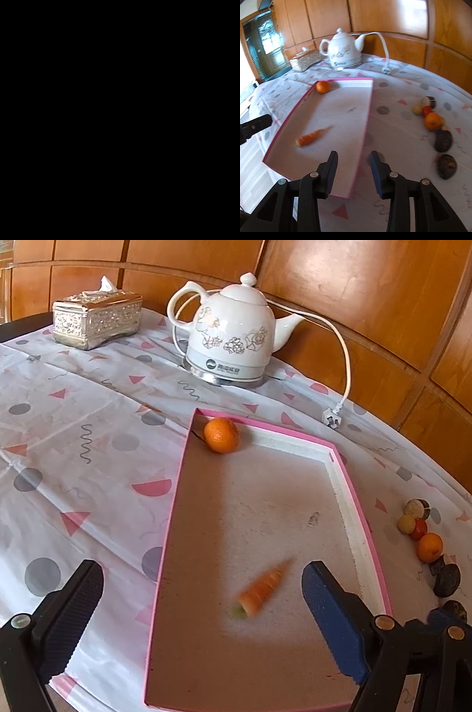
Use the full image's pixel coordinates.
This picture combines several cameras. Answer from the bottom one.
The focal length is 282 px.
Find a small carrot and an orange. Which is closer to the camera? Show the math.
Small carrot: pixel (260, 591), depth ≈ 20.5 cm
Orange: pixel (221, 435), depth ≈ 29.3 cm
Compare the depths: 20.5 < 29.3
Closer to the camera: small carrot
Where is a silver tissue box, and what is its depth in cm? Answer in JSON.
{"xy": [97, 320], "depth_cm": 44.1}
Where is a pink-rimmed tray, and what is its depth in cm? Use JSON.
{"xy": [251, 513], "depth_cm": 25.9}
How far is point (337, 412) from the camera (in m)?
0.415
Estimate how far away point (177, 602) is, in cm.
18.6
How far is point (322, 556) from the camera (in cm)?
24.1
